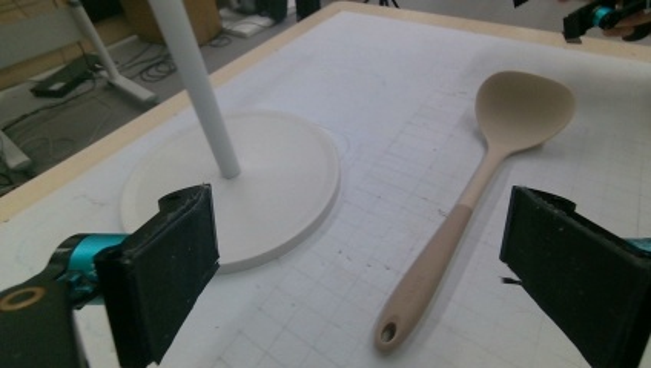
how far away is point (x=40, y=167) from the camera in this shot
1.383 meters
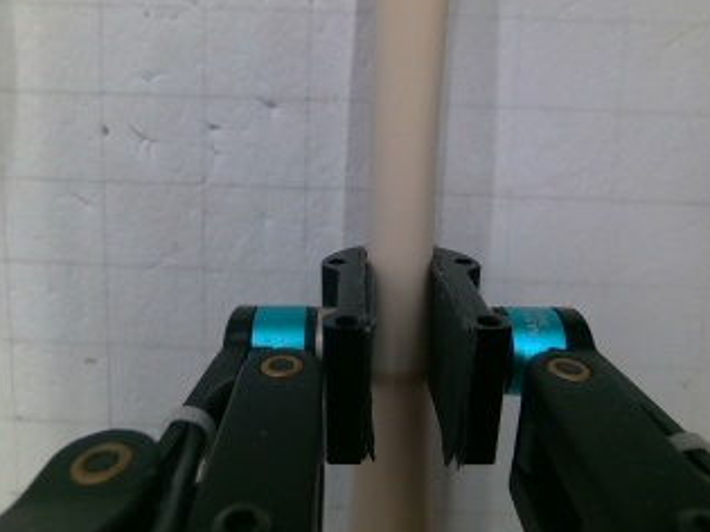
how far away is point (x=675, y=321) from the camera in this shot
0.121 meters
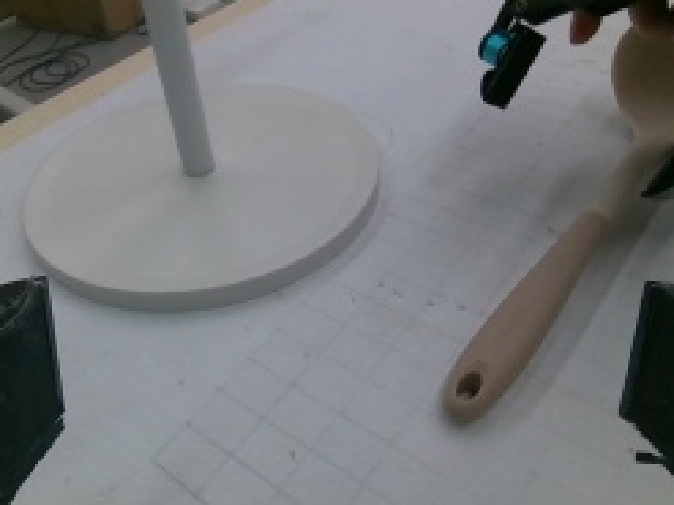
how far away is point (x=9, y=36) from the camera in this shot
2.221 meters
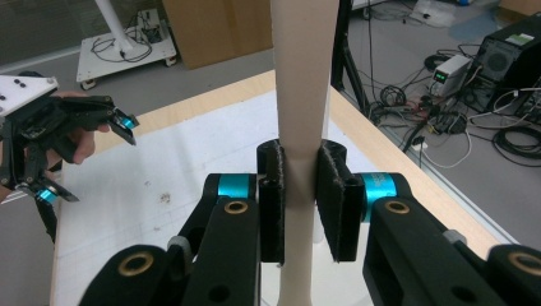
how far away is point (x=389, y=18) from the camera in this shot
2.261 meters
